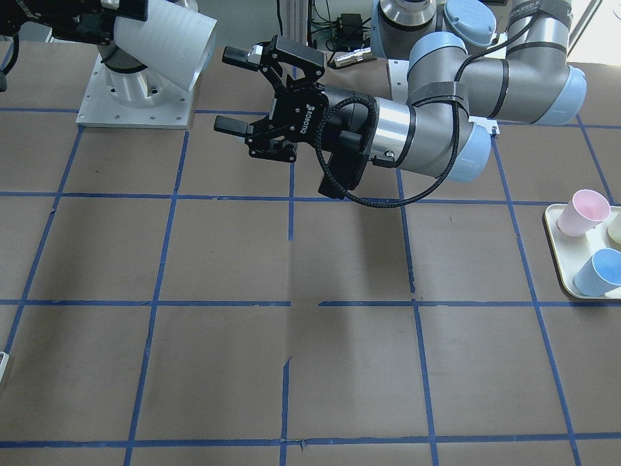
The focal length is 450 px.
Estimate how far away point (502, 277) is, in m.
0.90
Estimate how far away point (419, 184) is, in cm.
100.1
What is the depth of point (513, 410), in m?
0.77
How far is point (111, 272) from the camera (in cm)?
86.6
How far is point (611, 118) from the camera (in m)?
1.14
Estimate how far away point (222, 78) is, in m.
1.15
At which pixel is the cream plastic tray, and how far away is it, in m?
(590, 265), 0.846 m
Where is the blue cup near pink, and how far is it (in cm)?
(607, 268), 87.4 cm
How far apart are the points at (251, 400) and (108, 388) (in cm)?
24.1
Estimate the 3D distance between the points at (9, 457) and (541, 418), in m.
0.86
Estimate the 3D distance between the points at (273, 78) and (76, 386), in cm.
62.9
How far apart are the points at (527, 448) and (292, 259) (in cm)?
52.6
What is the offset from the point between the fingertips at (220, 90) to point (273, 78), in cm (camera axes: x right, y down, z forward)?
6.3, -0.4, -2.8
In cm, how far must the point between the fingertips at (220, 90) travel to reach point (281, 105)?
7.1
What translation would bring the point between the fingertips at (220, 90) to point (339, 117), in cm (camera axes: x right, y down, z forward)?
13.3, 3.2, -0.8
